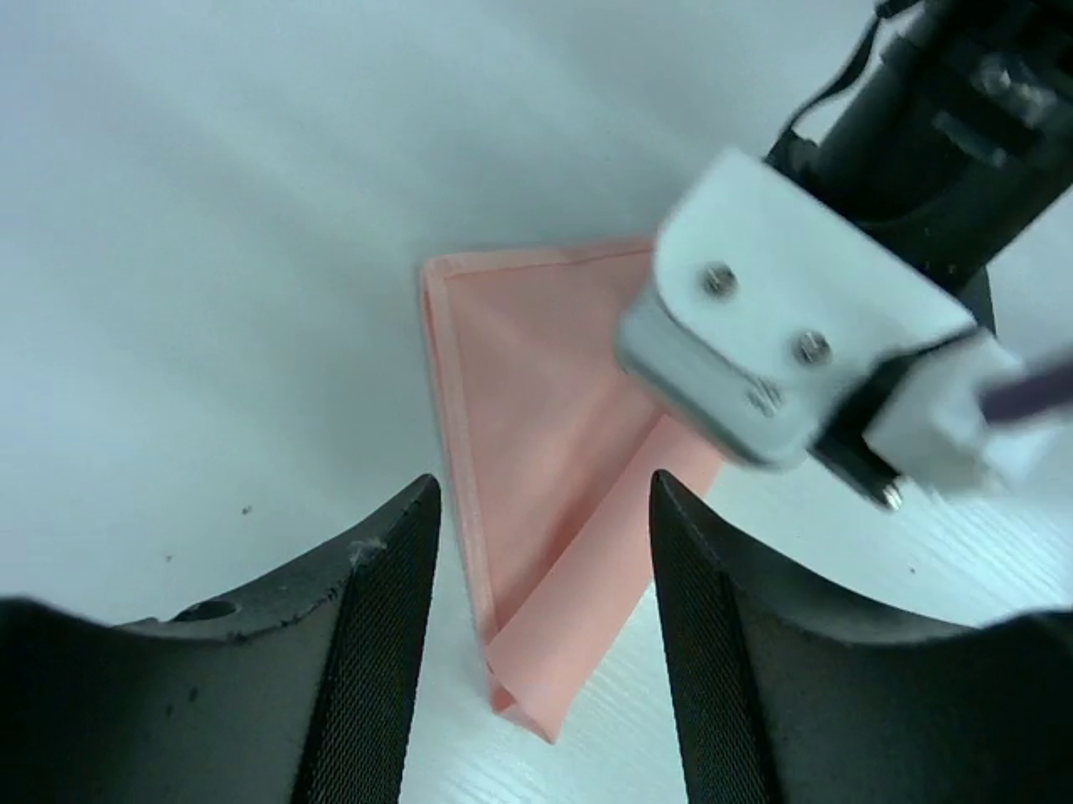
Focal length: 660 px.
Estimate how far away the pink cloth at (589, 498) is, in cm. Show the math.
Real span ≈ 16.3 cm
Edge pixels: (549, 250), (612, 640)
Span in the image = sqrt((612 - 549)^2 + (640 - 250)^2) = 395 px
Distance = focal length * real span / span in the image = 660 * 16.3 / 395 = 27.2 cm
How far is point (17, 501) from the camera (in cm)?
21.6
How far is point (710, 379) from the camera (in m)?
0.11
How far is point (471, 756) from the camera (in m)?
0.24
